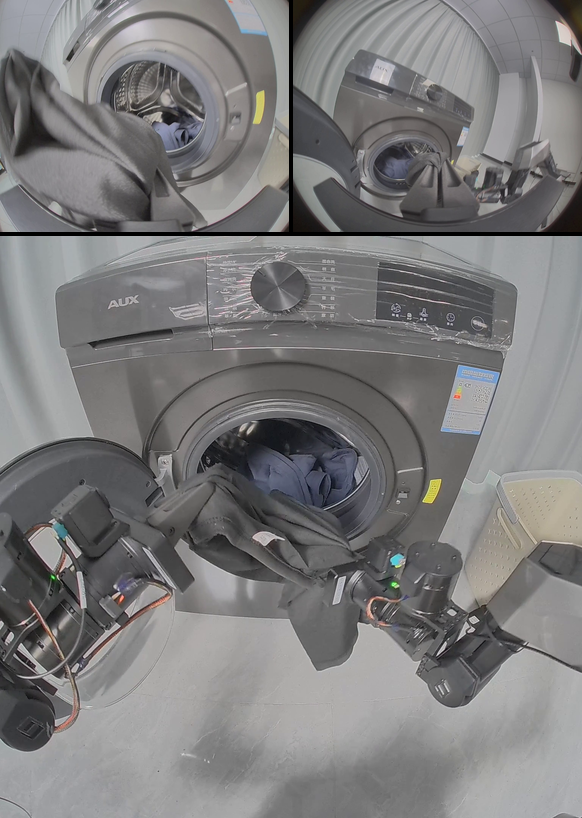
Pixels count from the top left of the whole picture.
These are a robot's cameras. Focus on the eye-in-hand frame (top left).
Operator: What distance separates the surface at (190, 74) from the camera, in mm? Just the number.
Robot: 133
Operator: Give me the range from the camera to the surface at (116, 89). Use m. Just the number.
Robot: 0.287
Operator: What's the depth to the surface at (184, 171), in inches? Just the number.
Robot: 8.5
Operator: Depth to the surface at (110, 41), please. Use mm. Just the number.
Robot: 169
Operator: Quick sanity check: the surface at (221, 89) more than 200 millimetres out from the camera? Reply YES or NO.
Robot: NO
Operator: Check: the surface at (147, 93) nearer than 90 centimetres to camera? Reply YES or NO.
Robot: YES
